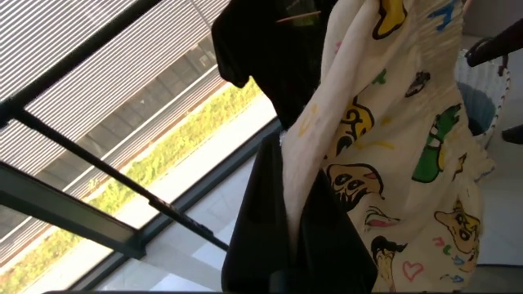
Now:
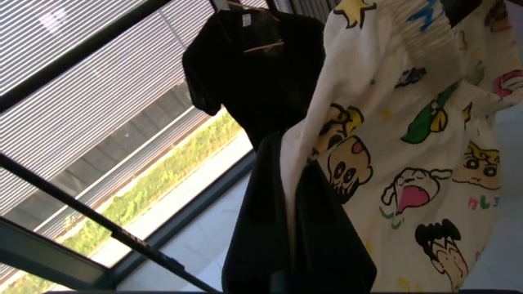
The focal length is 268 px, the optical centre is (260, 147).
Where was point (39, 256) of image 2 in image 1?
[69, 215]
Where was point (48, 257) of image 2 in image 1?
[77, 217]
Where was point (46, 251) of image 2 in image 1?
[75, 211]
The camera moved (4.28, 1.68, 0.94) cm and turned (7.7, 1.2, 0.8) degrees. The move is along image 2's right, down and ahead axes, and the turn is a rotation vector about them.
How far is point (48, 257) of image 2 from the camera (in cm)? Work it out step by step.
Same point in image 1: (77, 217)
Lens distortion: small
Corrected for the turn = (77, 217) rotated by (-7.7, -1.2, -0.8) degrees = (61, 261)
Shift in x = 61 - 48 = 13 px
Pixels from centre = 61 - 260 = -199 px
Depth = (focal length * move right - pixels from centre * move ahead) / shift = (268 * 4.28 - (-199) * 0.94) / 13 = (1147.04 - (-187.06)) / 13 = 1334.1 / 13 = 102.6 cm
